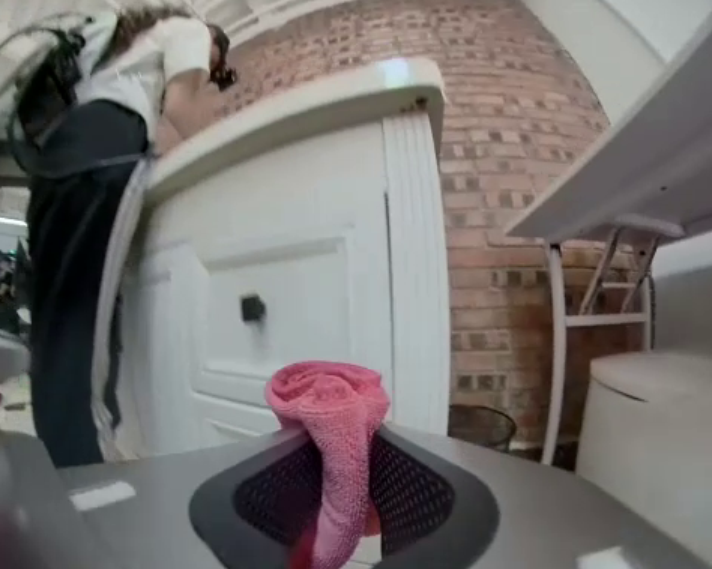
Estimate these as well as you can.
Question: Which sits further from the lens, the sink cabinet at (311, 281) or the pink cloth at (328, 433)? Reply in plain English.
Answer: Of the pink cloth at (328, 433) and the sink cabinet at (311, 281), the more distant from the viewpoint is the sink cabinet.

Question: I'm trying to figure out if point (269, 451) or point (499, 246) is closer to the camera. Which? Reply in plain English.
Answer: In the comparison between point (269, 451) and point (499, 246), the closer to the camera is point (269, 451).

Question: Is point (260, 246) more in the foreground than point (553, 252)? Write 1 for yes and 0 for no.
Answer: 1

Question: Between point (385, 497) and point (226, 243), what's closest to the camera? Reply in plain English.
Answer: Measured from the camera, the closer of point (385, 497) and point (226, 243) is point (385, 497).

